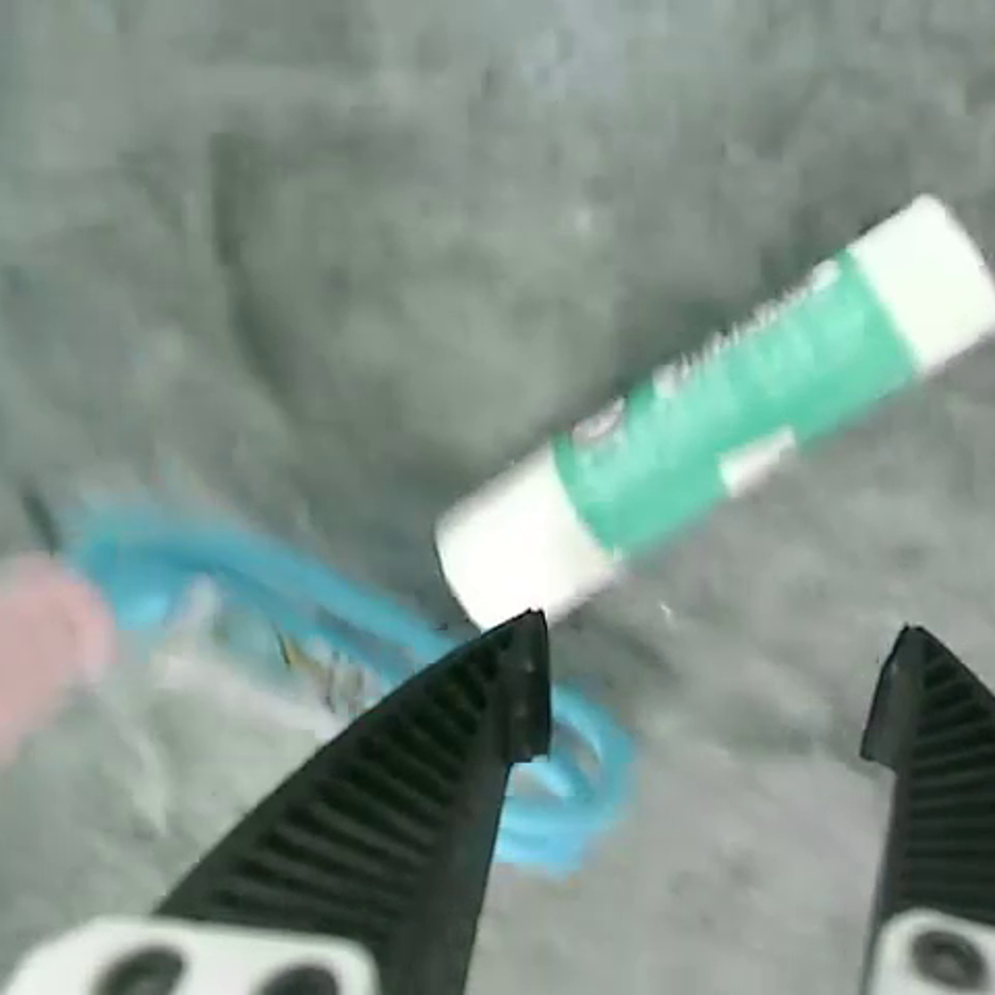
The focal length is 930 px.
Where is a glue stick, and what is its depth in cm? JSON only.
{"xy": [906, 299], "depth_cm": 12.3}
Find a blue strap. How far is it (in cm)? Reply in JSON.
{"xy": [141, 554], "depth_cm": 14.5}
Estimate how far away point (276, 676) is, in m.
0.162
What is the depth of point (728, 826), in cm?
17.2
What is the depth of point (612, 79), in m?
0.125
